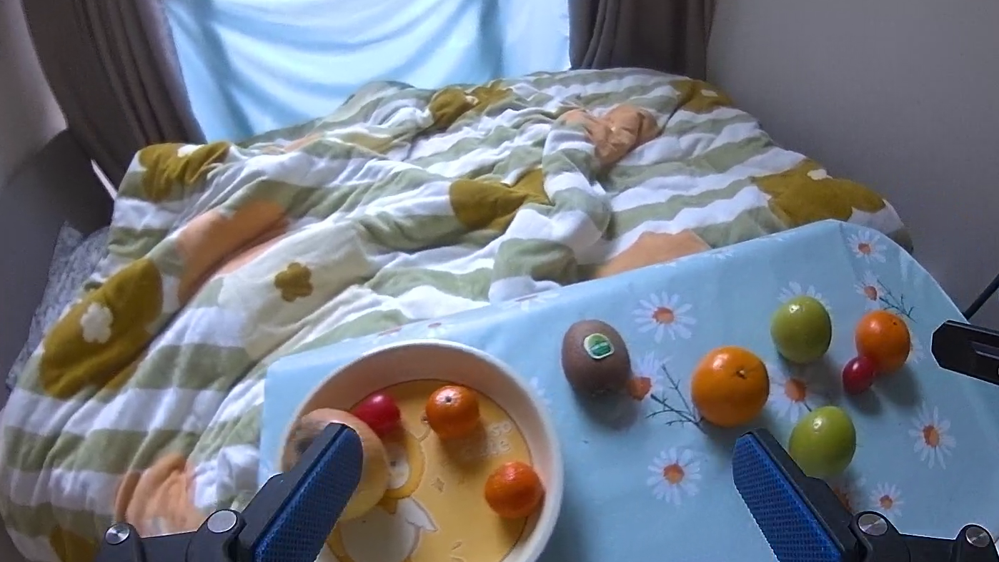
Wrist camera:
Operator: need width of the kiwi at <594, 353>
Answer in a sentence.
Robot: Side to side, the width of the kiwi at <594, 353> is about 4.9 centimeters.
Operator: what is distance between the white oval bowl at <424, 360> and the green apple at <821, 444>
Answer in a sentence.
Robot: Measured point to point, the white oval bowl at <424, 360> and the green apple at <821, 444> are 29.2 centimeters apart.
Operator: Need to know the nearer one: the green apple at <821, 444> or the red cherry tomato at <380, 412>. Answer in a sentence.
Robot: Out of the green apple at <821, 444> and the red cherry tomato at <380, 412>, closest to the camera is the green apple.
